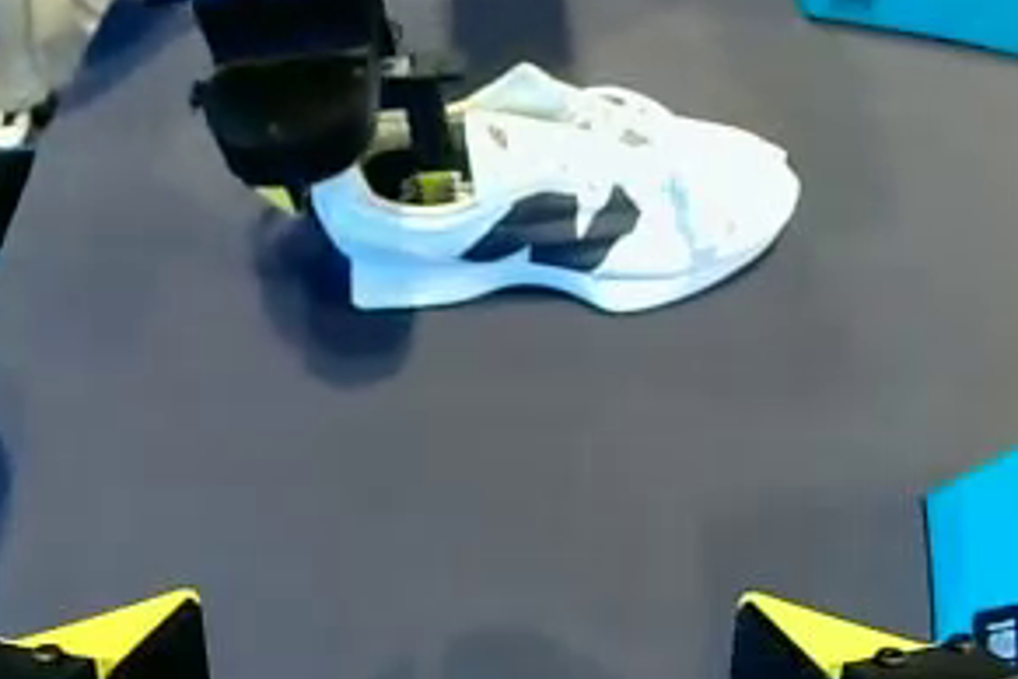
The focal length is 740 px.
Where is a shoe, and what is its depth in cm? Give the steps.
Location: (620, 204)
Edge pixels: (553, 288), (556, 78)
Apparent span = √((556 − 553)² + (288 − 78)²) = 210 px
Actual span ≈ 12.1 cm
Distance = focal length × actual span ÷ apparent span = 740 × 12.1 ÷ 210 = 42.6 cm
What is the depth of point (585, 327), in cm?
43.7
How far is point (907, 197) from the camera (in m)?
0.47
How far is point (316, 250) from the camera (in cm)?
46.8
